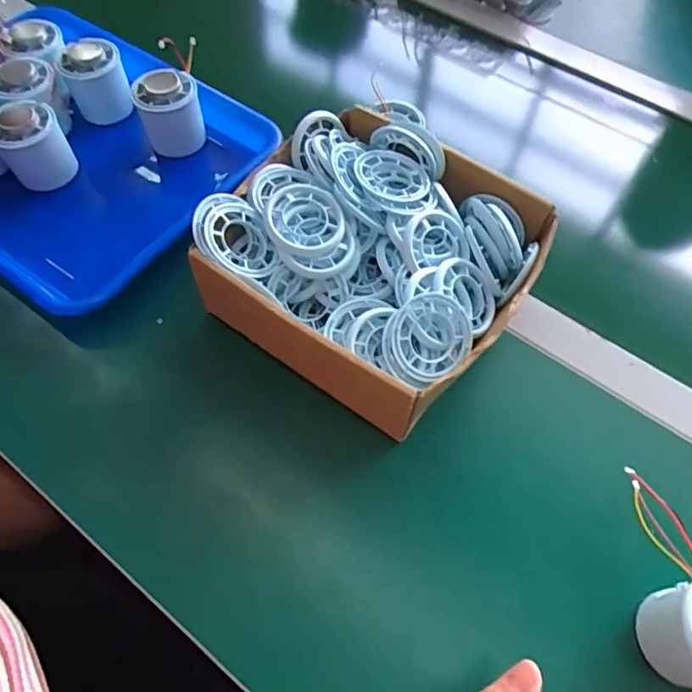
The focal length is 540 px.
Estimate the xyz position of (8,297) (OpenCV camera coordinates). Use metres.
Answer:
(-0.254, -0.037, 0.411)

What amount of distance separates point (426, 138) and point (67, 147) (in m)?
0.302

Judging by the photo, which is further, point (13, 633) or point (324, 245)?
point (324, 245)

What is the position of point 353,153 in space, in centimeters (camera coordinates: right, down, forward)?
(0.5, -14.3, 40.6)

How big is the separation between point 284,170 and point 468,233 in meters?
0.146

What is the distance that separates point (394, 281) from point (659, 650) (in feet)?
0.878

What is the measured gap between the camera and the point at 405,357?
0.355 m

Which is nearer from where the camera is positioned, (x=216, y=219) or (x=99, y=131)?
(x=216, y=219)

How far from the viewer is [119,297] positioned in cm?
41.3

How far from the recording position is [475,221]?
41.2 centimetres

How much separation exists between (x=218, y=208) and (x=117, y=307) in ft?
0.381

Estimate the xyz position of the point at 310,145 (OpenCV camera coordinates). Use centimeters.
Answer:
(-2.7, -15.3, 41.6)

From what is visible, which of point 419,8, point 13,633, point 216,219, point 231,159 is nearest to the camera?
point 13,633

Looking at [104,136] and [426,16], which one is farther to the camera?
[426,16]

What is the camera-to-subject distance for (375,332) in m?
0.368

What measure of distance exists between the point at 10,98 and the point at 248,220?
24.6cm

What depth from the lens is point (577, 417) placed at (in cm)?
39.9

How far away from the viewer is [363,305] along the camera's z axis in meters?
0.377

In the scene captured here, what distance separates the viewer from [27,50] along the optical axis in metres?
0.481

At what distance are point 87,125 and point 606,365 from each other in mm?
508

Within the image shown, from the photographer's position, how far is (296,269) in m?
0.376

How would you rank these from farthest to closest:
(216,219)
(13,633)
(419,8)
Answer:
(419,8) > (216,219) > (13,633)

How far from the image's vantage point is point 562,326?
16.59 inches
